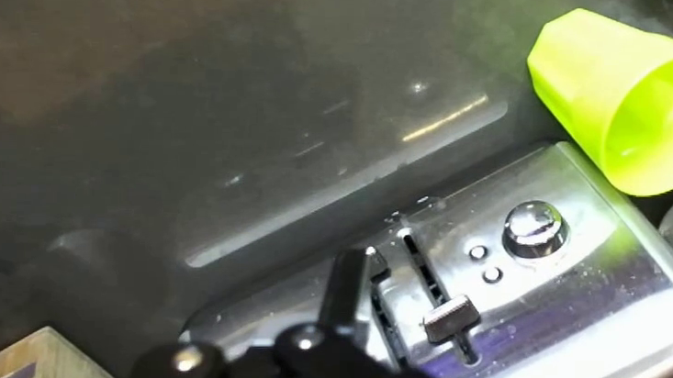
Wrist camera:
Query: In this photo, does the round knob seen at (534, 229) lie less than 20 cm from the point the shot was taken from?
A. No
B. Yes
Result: A. No
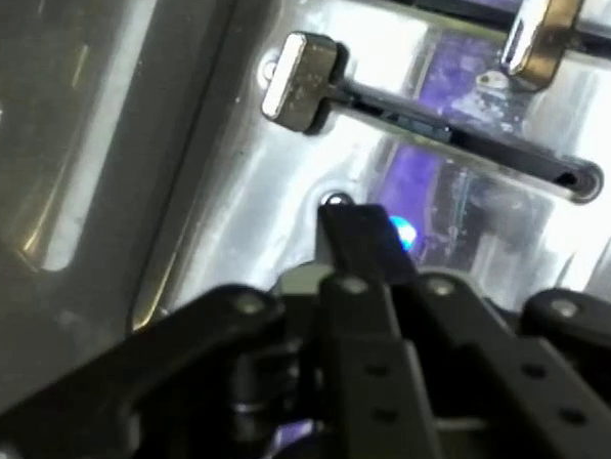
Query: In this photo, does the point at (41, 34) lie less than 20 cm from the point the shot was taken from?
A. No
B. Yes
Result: A. No
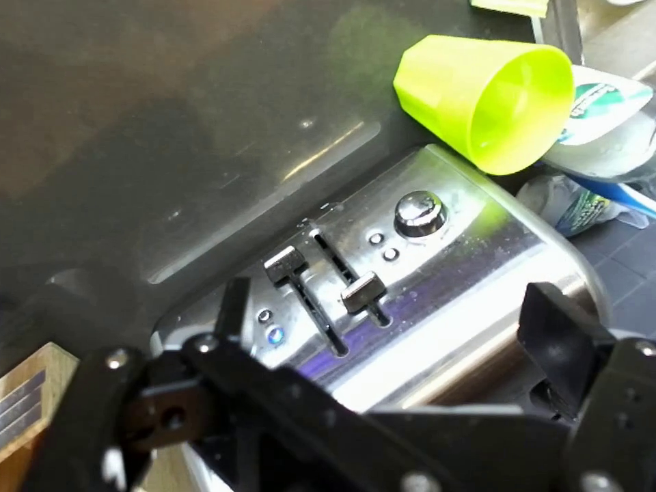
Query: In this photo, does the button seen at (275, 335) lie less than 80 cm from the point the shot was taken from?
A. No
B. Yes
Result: B. Yes
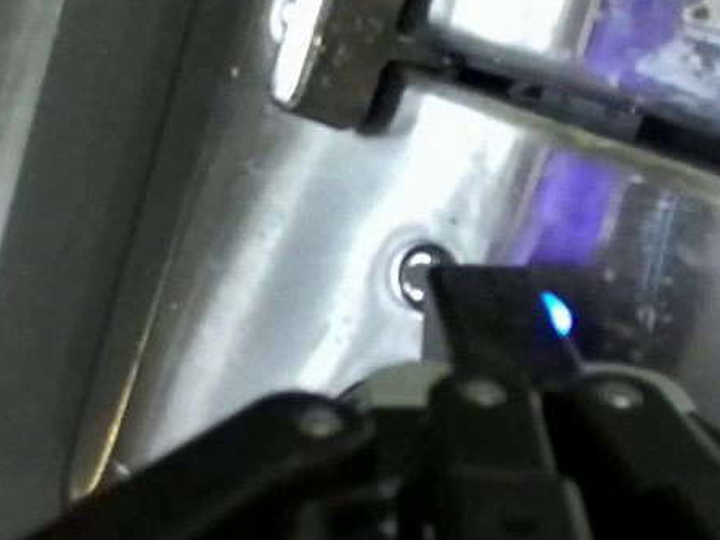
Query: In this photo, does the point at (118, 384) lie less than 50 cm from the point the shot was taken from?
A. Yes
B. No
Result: A. Yes
